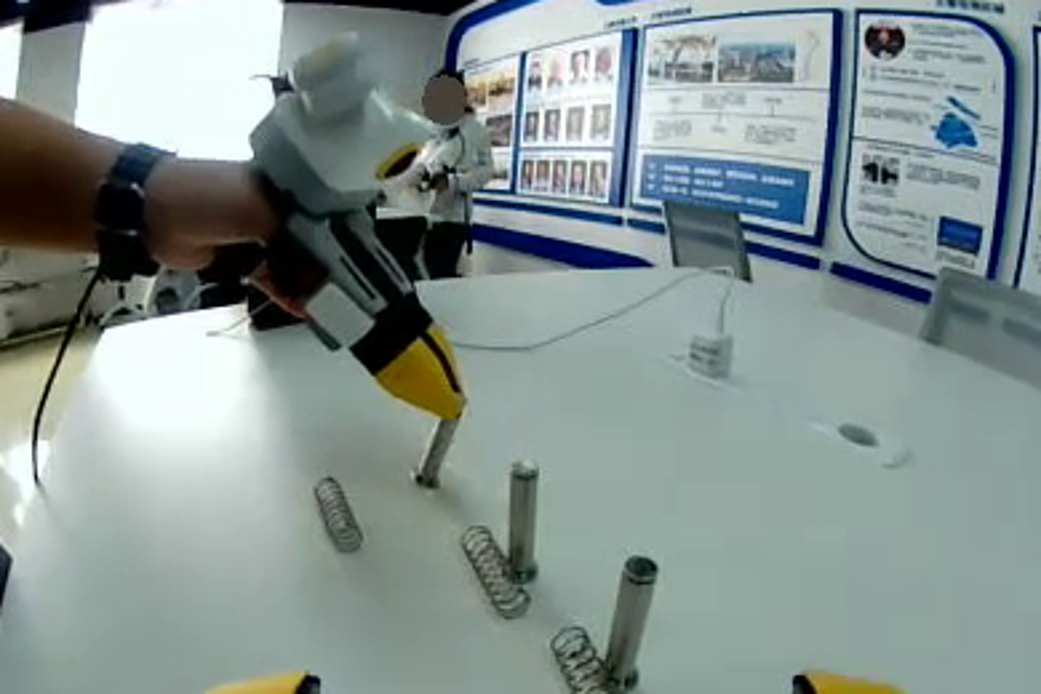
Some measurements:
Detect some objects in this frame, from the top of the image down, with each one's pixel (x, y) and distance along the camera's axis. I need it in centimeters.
dark wristwatch: [118, 212], 19.9 cm
gray office chair: [698, 236], 199.1 cm
small white device: [711, 356], 52.2 cm
white round plastic object: [860, 439], 43.1 cm
metal spring: [334, 508], 27.2 cm
metal spring: [487, 559], 25.3 cm

